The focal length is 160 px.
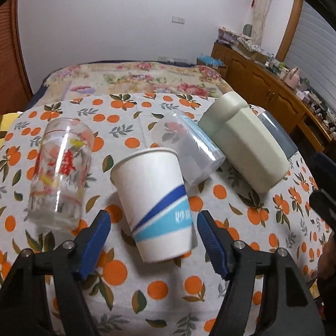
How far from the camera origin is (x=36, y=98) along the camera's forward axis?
1.965 feet

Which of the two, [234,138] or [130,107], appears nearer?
[234,138]

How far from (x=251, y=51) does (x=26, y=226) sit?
201.6 cm

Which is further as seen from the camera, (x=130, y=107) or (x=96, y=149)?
(x=130, y=107)

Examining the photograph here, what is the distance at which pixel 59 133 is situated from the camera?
0.412 feet

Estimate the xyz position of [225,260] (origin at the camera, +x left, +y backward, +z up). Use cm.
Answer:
(-3.1, -6.8, -4.7)

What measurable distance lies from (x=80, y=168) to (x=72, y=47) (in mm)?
2047

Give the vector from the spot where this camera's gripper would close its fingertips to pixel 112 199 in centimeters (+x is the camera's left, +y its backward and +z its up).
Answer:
(5.0, -3.7, 0.2)

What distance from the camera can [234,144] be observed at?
19.2cm

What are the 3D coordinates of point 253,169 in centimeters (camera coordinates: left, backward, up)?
(-11.1, -18.6, -0.1)

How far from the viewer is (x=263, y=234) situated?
181 mm

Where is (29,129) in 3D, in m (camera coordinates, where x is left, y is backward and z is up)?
(0.241, -0.192, 0.071)

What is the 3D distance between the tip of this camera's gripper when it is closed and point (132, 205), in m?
0.021

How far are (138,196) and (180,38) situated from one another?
7.324 feet

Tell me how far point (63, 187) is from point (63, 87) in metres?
0.906

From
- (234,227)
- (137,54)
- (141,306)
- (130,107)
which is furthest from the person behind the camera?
(137,54)

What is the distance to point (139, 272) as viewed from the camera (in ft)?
0.426

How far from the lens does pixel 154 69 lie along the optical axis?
3.371 feet

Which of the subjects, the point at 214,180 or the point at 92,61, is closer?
the point at 214,180

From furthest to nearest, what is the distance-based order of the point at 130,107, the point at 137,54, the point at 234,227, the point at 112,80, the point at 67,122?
the point at 137,54 > the point at 112,80 > the point at 130,107 > the point at 234,227 > the point at 67,122

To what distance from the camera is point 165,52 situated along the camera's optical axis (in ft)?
5.531

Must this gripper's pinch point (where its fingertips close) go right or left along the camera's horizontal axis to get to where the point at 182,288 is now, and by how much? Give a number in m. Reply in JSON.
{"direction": "right", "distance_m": 0.028}

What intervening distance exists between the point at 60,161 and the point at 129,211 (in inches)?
2.95

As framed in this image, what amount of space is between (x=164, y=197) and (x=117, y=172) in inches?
1.84

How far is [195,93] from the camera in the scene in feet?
3.036

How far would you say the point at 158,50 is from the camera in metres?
1.643

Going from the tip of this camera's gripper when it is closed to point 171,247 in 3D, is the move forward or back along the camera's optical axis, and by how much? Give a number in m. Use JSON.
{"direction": "back", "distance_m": 0.024}
